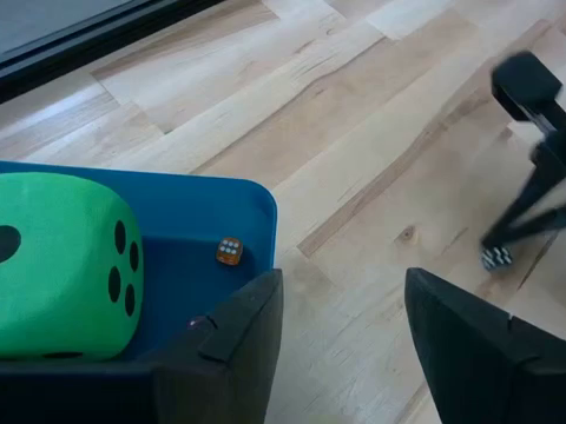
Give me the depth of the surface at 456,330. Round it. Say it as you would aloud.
Seven centimetres
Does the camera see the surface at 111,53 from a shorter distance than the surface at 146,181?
No
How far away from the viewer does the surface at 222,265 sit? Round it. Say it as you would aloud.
Twenty-five centimetres
